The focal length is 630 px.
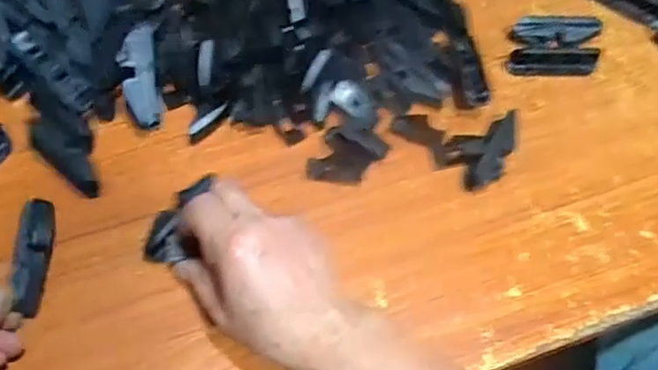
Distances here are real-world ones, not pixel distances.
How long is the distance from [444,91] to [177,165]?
0.213 metres

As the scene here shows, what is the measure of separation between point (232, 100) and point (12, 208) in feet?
0.570

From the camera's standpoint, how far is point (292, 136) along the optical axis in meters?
0.479

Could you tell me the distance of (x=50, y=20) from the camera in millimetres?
457

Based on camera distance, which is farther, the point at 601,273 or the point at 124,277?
the point at 601,273

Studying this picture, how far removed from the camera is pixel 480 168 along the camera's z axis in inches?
18.54

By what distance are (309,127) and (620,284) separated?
24.4cm

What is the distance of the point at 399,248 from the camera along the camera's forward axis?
0.438 metres

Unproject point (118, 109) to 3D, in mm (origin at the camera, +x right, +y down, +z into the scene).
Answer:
(-162, -58, 477)

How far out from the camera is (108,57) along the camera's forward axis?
0.460 meters

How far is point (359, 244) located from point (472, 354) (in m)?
0.103

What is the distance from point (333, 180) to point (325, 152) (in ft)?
0.083

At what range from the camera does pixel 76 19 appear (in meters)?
0.470

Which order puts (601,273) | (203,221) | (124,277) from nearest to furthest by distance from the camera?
(203,221) → (124,277) → (601,273)

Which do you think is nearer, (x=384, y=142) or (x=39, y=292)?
(x=39, y=292)

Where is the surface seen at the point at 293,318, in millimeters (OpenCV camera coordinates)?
(-20, 73, 338)

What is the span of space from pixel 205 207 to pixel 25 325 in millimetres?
141

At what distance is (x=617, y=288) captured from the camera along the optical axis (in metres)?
0.443

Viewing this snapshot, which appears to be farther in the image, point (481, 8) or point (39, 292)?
point (481, 8)

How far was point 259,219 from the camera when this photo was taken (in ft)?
1.163

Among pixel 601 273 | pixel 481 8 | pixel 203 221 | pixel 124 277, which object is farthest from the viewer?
pixel 481 8

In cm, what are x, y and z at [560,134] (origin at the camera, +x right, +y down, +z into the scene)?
(17.4, -3.6, 50.3)

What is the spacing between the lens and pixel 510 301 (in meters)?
0.429
